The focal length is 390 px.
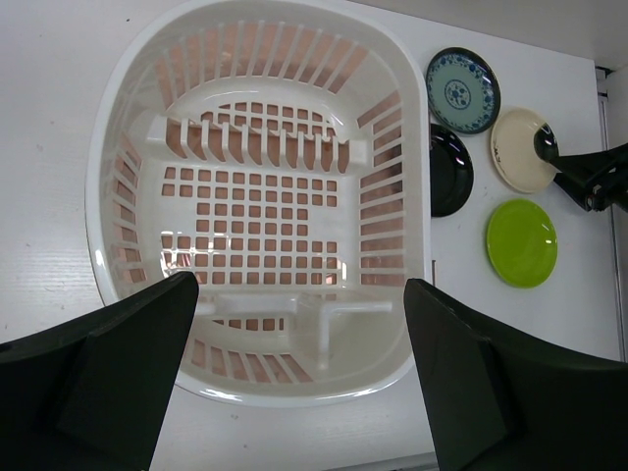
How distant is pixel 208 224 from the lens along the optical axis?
492 mm

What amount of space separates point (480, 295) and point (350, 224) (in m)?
0.26

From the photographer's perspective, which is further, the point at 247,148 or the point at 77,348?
the point at 247,148

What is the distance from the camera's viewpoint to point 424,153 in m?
0.42

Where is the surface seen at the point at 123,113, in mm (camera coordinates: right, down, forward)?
(-174, -115, 349)

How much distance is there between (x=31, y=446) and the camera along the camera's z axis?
0.225 feet

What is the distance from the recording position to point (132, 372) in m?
0.10

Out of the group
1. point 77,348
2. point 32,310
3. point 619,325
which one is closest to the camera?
point 77,348

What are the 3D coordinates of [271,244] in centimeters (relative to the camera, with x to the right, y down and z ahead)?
(-5.7, 0.8, 51.5)

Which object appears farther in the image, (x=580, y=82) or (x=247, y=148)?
(x=580, y=82)

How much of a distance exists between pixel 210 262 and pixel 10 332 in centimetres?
22.8

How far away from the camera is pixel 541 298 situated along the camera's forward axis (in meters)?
0.66

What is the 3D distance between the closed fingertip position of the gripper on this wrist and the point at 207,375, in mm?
238

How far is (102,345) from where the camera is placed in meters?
0.09

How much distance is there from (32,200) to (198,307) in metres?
0.23

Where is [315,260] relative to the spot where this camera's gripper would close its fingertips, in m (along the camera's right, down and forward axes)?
(0.008, 0.013, 0.383)

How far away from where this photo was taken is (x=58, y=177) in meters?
0.45

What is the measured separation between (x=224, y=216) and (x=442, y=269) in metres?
0.34

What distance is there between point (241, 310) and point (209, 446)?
0.18 metres

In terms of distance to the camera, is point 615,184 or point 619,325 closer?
point 615,184

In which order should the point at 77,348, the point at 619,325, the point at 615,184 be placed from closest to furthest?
the point at 77,348, the point at 615,184, the point at 619,325

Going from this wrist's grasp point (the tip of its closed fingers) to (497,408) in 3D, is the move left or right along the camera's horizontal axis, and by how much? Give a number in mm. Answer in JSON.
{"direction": "right", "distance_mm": 41}

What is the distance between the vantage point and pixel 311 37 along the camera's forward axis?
438mm

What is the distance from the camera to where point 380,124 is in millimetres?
498

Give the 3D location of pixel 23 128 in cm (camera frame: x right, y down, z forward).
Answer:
(-34.1, -13.0, 44.6)

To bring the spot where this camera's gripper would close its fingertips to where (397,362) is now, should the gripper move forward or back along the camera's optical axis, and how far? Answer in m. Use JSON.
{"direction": "forward", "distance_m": 0.243}

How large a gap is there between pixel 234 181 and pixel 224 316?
0.17m
